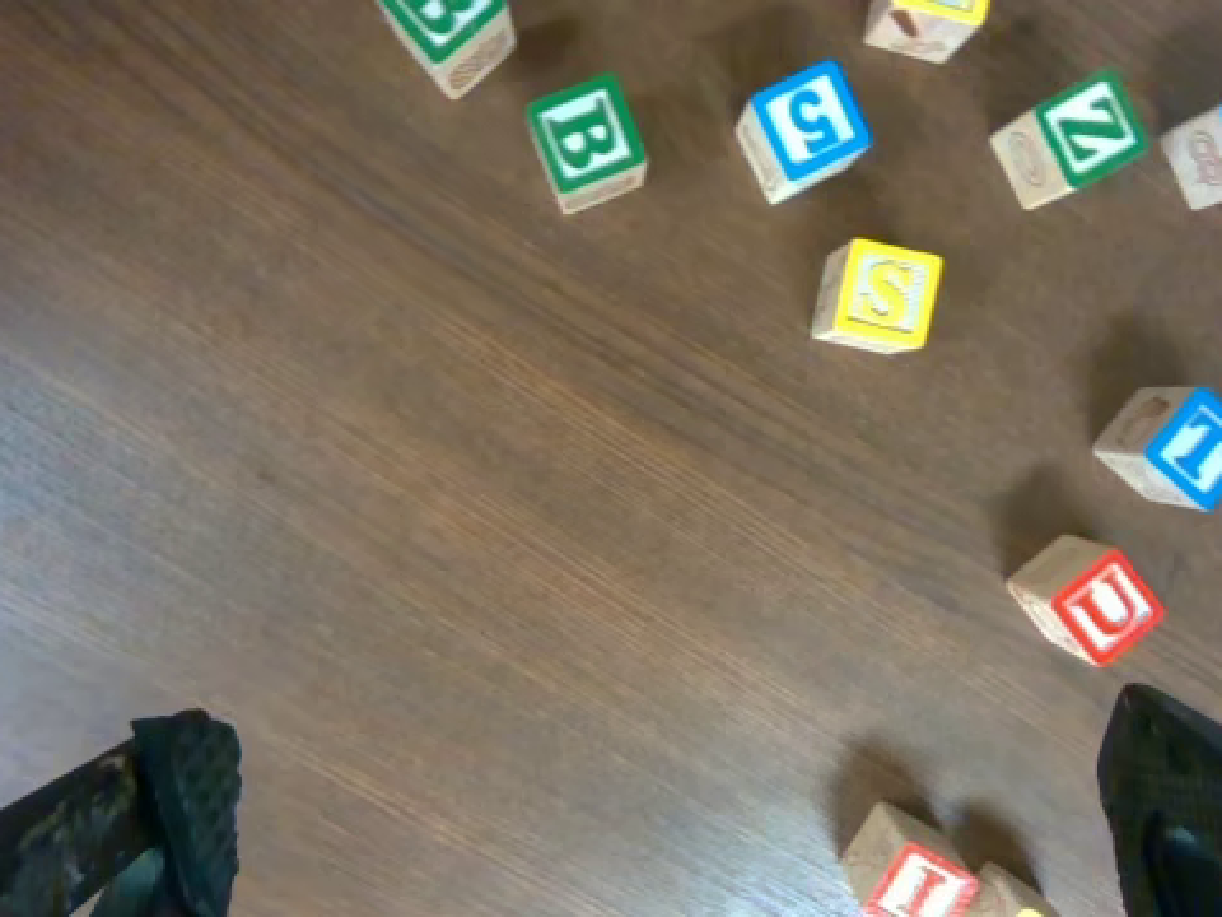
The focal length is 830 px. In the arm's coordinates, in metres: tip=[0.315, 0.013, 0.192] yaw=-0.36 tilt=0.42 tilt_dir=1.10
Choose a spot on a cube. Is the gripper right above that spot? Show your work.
Cube: pixel (1179, 444)
Spot straight below the gripper: (617, 529)
Offset right in the image ≈ 0.186 m
Offset up in the image ≈ 0.031 m
Image right, in the arm's axes = (cos(yaw), sin(yaw)) = (cos(-0.36), sin(-0.36)) = (0.936, -0.352)
Image up, in the arm's axes = (-sin(yaw), cos(yaw)) = (0.352, 0.936)
Move = offset right · image right + offset up · image up = 0.186 · (0.936, -0.352) + 0.031 · (0.352, 0.936) = (0.185, -0.036) m
New position = tip + move = (0.315, 0.013) + (0.185, -0.036) = (0.500, -0.023) m
Distance to move = √(0.185² + (-0.036)²) = 0.188 m
Lined up (within 0.02 m)? 0.188 ≥ 0.02, so no
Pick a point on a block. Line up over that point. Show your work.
Block: pixel (800, 131)
Spot straight below the gripper: (617, 529)
Offset right in the image ≈ 0.057 m
Offset up in the image ≈ 0.130 m
Image right, in the arm's axes = (cos(yaw), sin(yaw)) = (cos(-0.36), sin(-0.36)) = (0.936, -0.352)
Image up, in the arm's axes = (-sin(yaw), cos(yaw)) = (0.352, 0.936)
Move = offset right · image right + offset up · image up = 0.057 · (0.936, -0.352) + 0.130 · (0.352, 0.936) = (0.099, 0.102) m
New position = tip + move = (0.315, 0.013) + (0.099, 0.102) = (0.414, 0.115) m
Distance to move = √(0.099² + 0.102²) = 0.142 m
Lined up already (within 0.02 m)? 0.142 ≥ 0.02, so no
